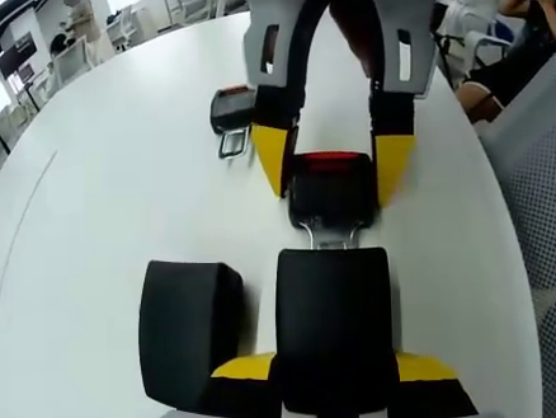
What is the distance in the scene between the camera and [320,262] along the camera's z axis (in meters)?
0.113

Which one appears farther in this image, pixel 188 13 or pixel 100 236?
pixel 188 13

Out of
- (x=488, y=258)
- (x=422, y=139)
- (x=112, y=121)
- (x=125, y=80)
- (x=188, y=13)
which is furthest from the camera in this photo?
(x=188, y=13)

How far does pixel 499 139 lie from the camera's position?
0.555 feet

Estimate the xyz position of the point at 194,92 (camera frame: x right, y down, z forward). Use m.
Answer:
(-0.101, -0.134, 0.281)

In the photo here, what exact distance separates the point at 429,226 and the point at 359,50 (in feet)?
0.403

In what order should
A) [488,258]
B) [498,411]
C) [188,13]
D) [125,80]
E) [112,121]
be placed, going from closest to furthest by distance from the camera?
[498,411] → [488,258] → [112,121] → [125,80] → [188,13]

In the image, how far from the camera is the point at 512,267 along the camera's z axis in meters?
0.122

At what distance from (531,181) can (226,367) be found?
23.4 cm

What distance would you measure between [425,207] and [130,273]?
0.693 feet

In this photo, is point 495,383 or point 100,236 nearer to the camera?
point 495,383

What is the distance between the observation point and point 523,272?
0.118 metres

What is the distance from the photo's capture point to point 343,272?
4.29 inches

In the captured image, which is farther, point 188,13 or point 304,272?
point 188,13

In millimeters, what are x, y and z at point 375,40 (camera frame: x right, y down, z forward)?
(49, -96, 121)

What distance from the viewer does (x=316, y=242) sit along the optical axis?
15.7 centimetres

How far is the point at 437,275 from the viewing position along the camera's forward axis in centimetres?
13.3

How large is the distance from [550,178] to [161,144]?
33.4 cm

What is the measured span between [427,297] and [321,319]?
0.071 m

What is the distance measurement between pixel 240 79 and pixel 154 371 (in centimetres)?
28.3

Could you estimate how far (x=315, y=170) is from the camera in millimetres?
163

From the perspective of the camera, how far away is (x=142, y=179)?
21.7 cm

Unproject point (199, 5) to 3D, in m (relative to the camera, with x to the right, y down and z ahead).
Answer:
(-0.887, -1.995, 2.034)
